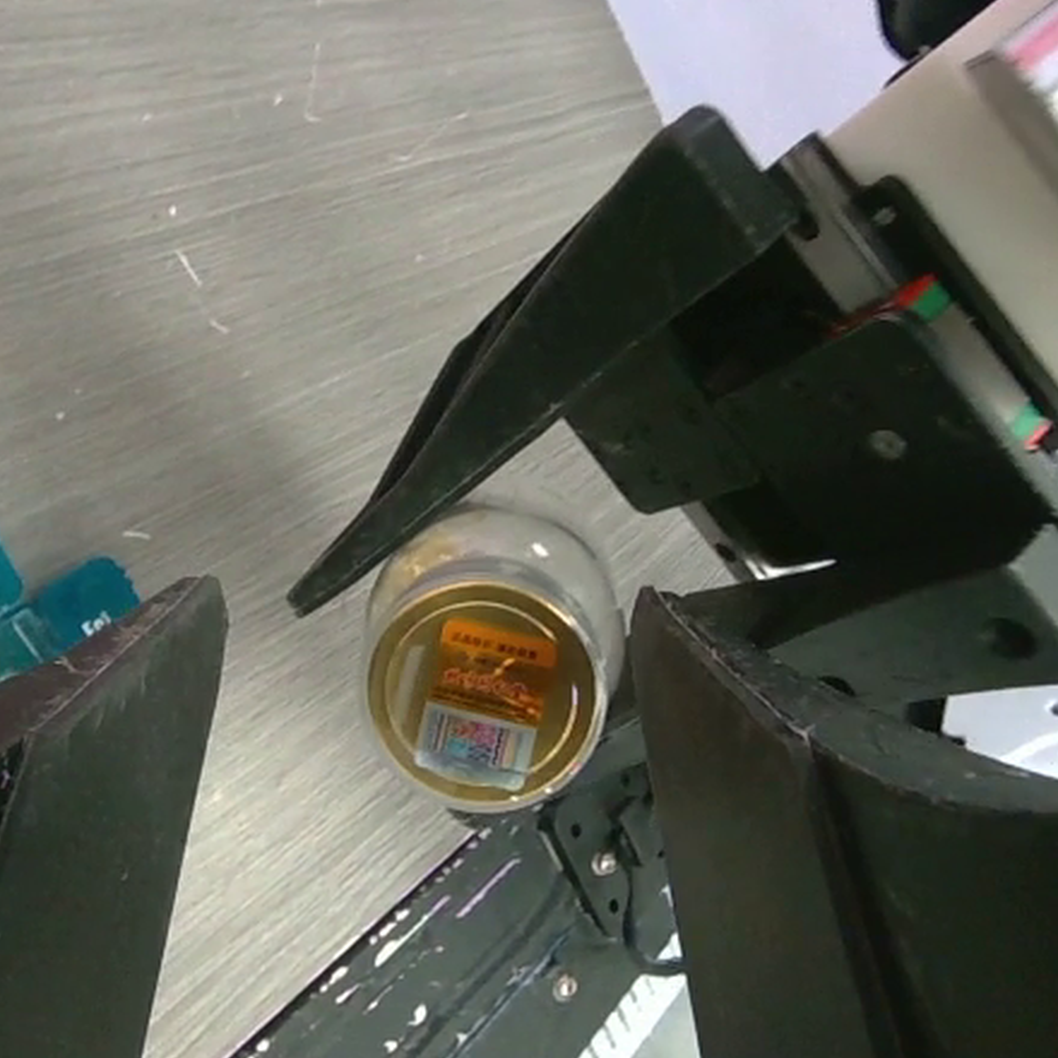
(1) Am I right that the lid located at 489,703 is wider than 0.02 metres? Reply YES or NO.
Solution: YES
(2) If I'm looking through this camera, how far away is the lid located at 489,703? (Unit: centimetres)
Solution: Estimated at 14.8 centimetres.
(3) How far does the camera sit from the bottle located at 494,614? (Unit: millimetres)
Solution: Roughly 146 millimetres from the viewpoint.
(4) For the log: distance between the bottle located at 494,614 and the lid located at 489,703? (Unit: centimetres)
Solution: 1.4 centimetres
